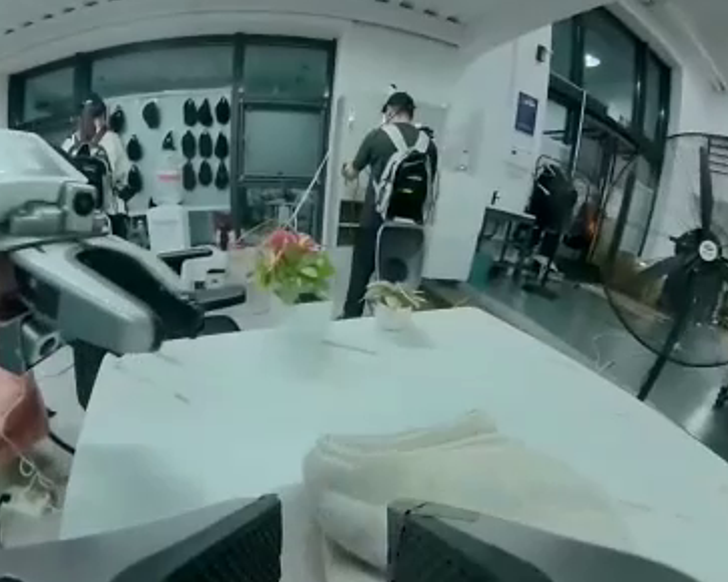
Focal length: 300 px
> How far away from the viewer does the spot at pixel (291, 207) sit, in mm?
around 3163 mm
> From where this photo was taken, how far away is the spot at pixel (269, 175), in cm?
around 305.7 cm
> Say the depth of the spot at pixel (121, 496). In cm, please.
around 14.4 cm
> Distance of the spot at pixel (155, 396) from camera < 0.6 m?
yes
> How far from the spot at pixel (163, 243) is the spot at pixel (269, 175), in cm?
around 127.4 cm
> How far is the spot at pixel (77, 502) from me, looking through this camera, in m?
around 0.126 m
